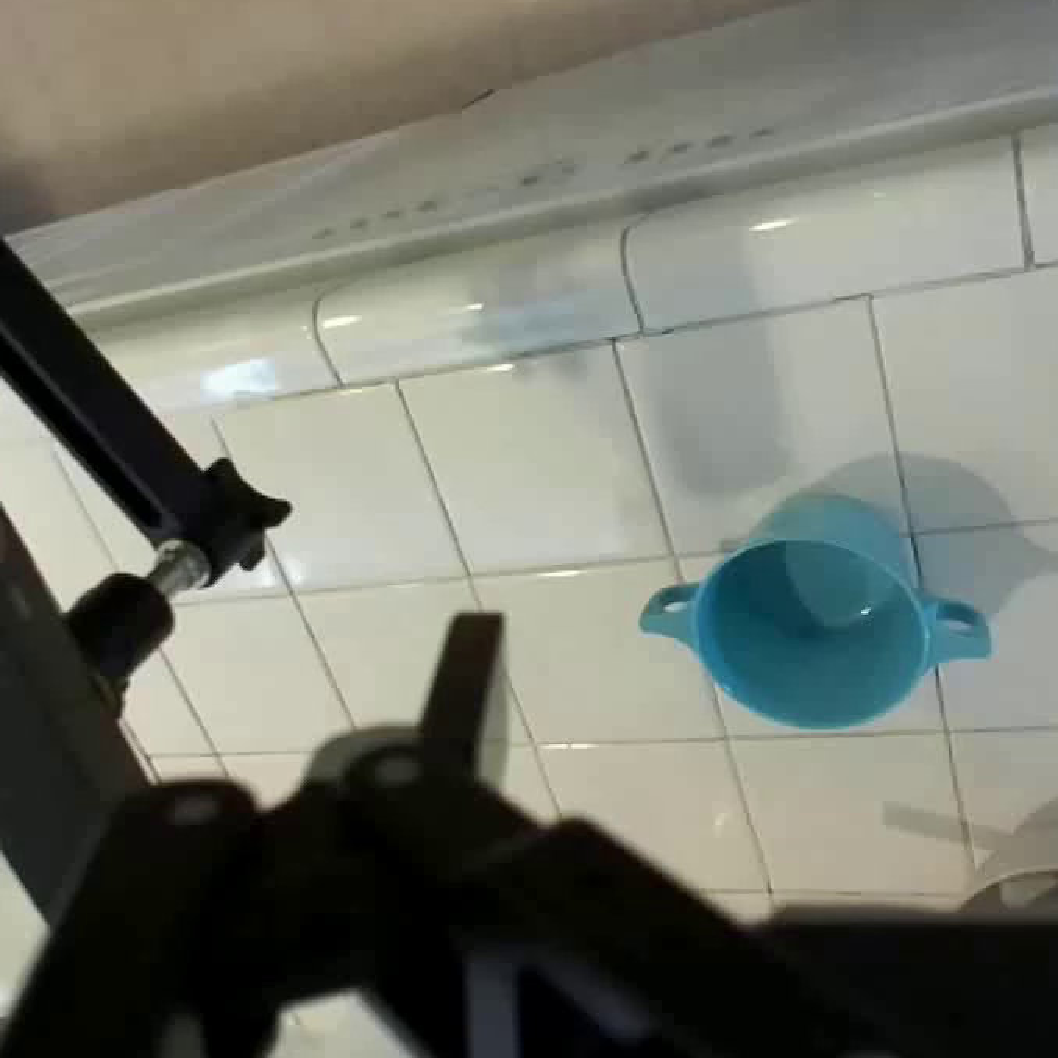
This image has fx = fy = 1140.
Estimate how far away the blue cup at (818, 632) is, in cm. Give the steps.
Actual size ~ 9.6 cm
Opposite edges: (751, 536), (877, 716)
Size in pixels = sqrt((877 - 751)**2 + (716 - 536)**2) = 220 px
Distance = focal length * actual size / size in pixels = 1140 * 9.6 / 220 = 49.7 cm
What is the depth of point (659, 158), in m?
0.49
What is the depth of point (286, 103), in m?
1.10
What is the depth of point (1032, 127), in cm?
41.9
